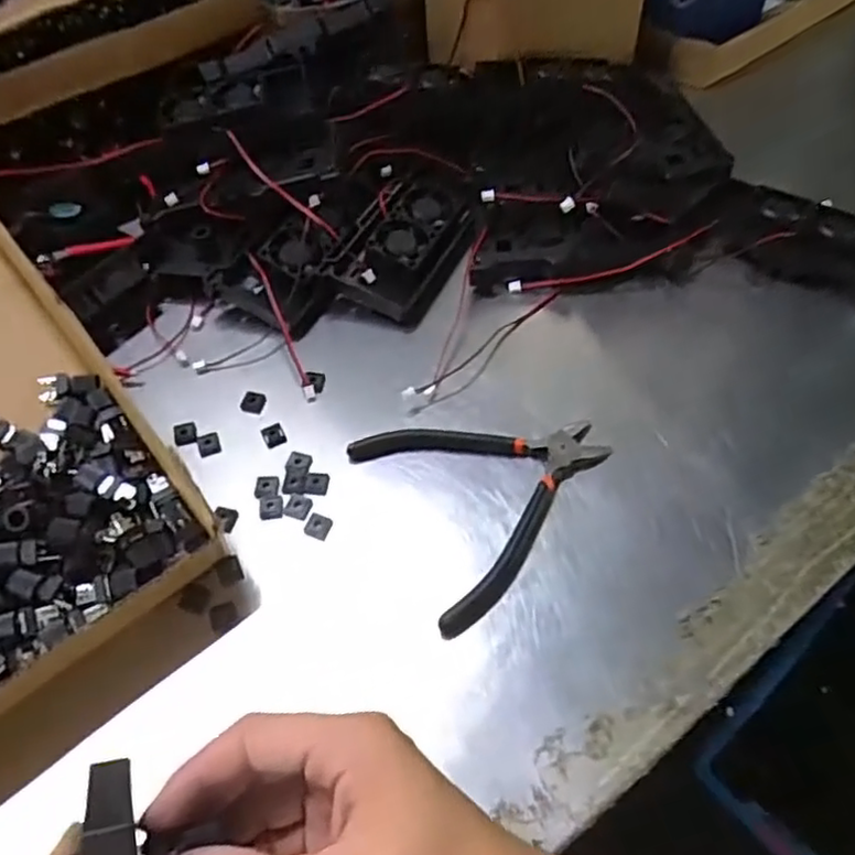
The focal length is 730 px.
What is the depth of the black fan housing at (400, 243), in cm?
52.3
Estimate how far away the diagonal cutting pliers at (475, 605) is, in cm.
42.3
